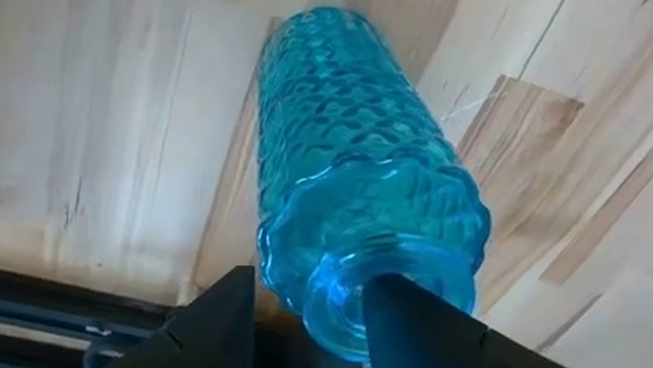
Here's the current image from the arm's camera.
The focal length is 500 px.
the spot at [197, 354] camera range ... 0.064m
the spot at [540, 173] camera range ... 0.255m
the tall blue vase at [368, 230] camera range ... 0.098m
the spot at [168, 70] camera range ... 0.206m
the spot at [385, 364] camera range ... 0.090m
the spot at [320, 339] camera range ... 0.105m
